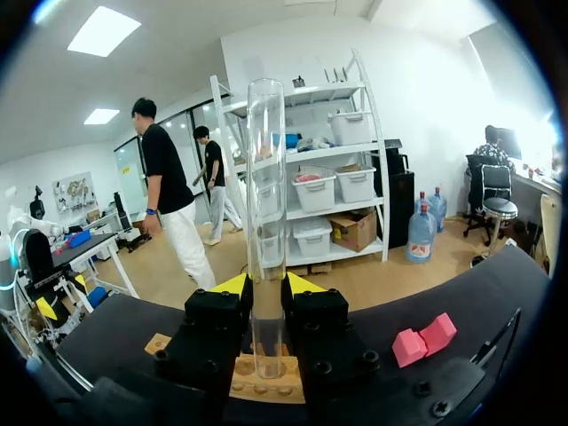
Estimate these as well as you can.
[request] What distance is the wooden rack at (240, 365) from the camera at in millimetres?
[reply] 133 millimeters.
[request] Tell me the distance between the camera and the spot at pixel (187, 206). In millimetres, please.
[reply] 1178 millimeters.
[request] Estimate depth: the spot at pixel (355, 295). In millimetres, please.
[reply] 1156 millimeters.
